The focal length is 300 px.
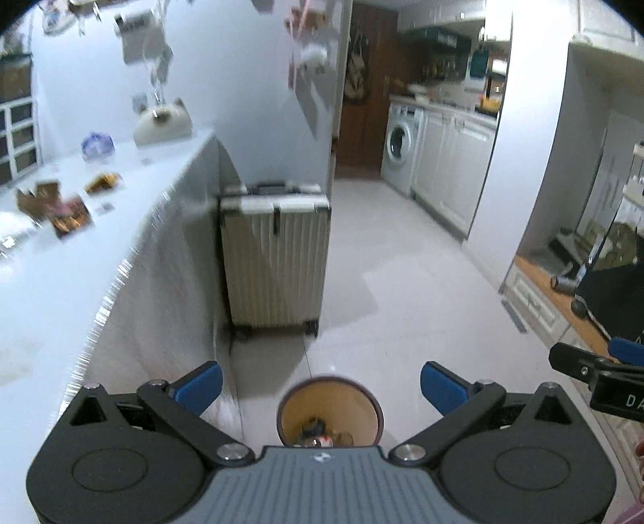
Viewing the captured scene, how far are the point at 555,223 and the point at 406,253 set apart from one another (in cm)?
95.1

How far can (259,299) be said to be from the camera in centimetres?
103.6

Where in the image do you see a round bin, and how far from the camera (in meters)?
(330, 407), 0.794 meters

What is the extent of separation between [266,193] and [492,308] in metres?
1.25

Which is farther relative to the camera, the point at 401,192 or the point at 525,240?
the point at 401,192

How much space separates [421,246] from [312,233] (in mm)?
1160

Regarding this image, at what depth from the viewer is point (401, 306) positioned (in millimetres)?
1378

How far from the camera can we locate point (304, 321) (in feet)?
3.77

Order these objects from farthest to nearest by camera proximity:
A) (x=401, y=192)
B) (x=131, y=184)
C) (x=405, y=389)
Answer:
1. (x=401, y=192)
2. (x=405, y=389)
3. (x=131, y=184)

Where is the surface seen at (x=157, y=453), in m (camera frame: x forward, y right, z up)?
(0.053, -0.037, -0.036)

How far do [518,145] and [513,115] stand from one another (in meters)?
0.19

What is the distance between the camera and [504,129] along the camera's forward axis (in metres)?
1.27

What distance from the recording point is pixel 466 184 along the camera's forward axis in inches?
68.07

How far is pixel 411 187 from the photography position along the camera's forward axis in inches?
96.52

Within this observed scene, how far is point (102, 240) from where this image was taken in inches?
9.85

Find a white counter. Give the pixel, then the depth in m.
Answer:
(81,242), 0.247 m

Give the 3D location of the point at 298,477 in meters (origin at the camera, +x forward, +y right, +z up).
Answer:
(0.052, -0.005, -0.037)

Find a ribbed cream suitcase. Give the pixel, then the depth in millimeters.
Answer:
(274, 258), 941 millimeters

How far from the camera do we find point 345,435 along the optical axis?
0.83 metres

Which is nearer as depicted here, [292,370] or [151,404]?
[151,404]
